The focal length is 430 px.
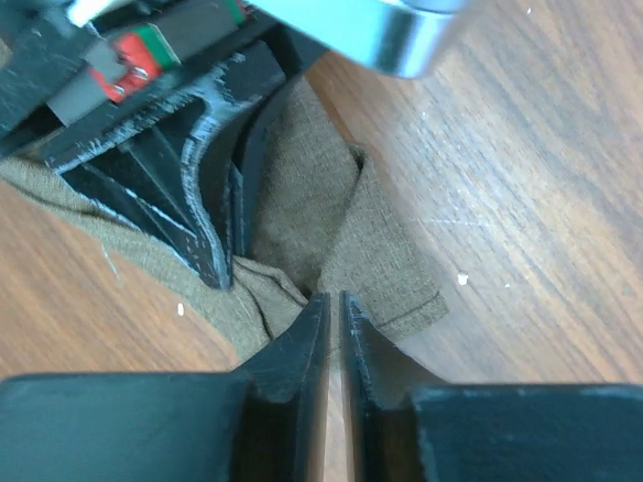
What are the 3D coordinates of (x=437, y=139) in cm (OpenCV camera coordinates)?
(5.2, -4.5, 19.1)

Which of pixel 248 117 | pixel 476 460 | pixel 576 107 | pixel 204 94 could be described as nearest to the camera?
pixel 476 460

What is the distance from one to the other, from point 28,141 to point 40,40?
0.061 metres

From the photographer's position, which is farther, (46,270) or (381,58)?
(46,270)

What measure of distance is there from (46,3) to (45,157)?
0.065 m

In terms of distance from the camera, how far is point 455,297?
0.204 meters

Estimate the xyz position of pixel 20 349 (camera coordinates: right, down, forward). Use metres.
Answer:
(-0.165, 0.060, 0.240)

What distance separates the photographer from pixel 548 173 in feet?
0.616

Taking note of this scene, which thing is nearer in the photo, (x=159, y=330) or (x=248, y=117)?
(x=248, y=117)

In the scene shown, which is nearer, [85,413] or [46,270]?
[85,413]

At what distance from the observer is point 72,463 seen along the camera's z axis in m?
0.030

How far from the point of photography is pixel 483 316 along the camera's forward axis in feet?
0.667

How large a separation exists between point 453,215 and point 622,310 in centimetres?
9.2

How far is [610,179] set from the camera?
0.606ft

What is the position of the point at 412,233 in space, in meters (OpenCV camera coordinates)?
(0.042, -0.003, 0.201)

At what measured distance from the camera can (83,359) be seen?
0.236 meters

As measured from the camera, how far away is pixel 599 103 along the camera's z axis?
180 millimetres

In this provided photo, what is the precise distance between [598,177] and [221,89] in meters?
0.171

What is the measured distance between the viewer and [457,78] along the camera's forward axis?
18.6 cm

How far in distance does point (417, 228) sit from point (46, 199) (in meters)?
0.180

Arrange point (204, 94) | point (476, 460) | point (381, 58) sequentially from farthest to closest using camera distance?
point (204, 94)
point (381, 58)
point (476, 460)

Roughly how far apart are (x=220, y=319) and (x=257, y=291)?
0.031 m

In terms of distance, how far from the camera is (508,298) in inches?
7.89
